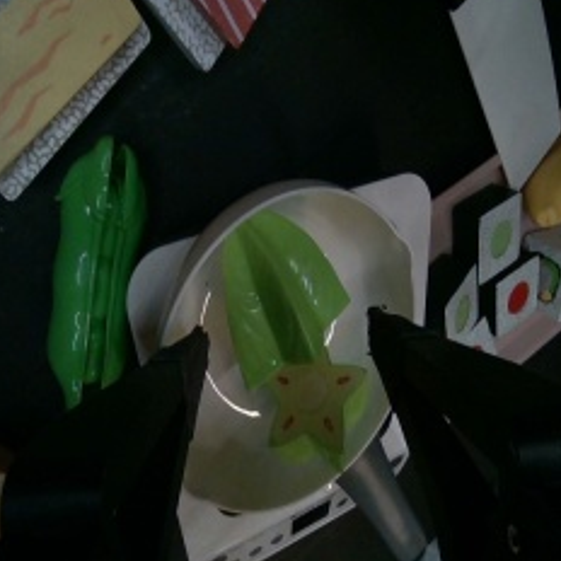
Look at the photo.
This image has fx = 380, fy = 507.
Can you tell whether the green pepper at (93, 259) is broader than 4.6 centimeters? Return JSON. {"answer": false}
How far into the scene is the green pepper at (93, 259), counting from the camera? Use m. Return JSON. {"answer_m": 0.150}
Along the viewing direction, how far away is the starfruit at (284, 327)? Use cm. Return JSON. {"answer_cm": 13.9}
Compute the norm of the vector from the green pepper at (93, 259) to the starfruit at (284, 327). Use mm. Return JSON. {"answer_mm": 79}
